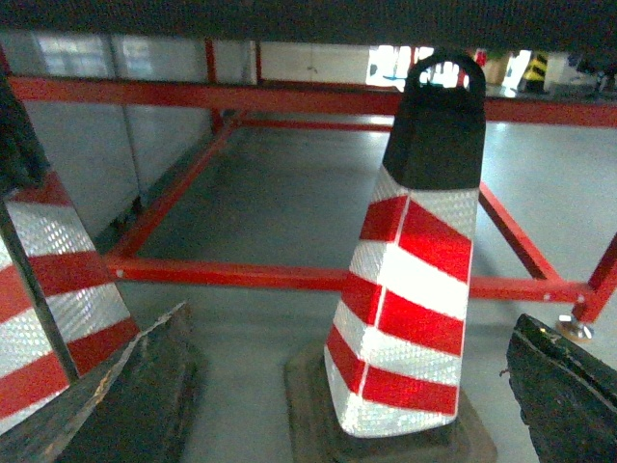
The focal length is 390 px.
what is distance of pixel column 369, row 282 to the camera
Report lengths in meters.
0.554 m
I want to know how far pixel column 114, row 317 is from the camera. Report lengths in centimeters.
61.2 cm
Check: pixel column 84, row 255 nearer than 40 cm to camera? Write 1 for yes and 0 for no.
0
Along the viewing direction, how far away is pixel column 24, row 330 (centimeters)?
48.4 cm
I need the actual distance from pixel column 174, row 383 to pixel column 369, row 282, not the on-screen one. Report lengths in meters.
0.476 m
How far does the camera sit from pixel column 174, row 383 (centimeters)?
9.0 cm
